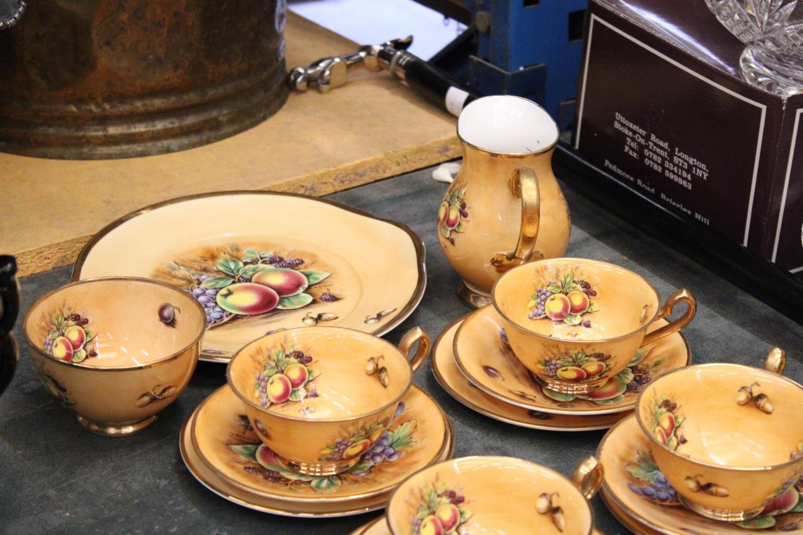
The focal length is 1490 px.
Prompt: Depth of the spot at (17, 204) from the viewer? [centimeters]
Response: Roughly 117.5 centimeters.

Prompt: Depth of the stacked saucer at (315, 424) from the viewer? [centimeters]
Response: Roughly 80.6 centimeters.

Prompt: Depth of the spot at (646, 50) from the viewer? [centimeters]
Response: Roughly 109.2 centimeters.

